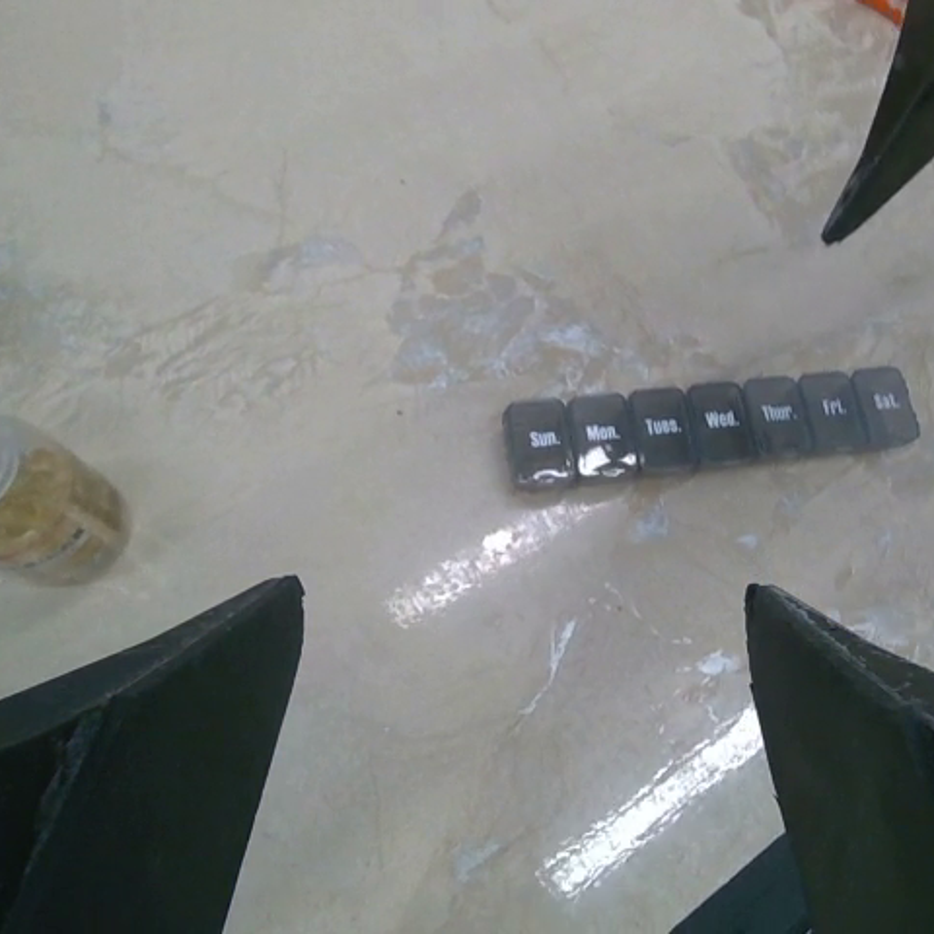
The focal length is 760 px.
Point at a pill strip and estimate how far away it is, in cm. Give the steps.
Position in the image: (596, 438)
Opposite edges: (706, 385), (716, 466)
Apparent span = √((716 - 706)² + (466 - 385)²) = 82 px
Physical span ≈ 3.9 cm
Depth = focal length · physical span / apparent span = 760 · 3.9 / 82 = 36.1 cm
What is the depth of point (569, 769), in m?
0.32
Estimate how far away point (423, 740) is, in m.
0.31
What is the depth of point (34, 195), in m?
0.36
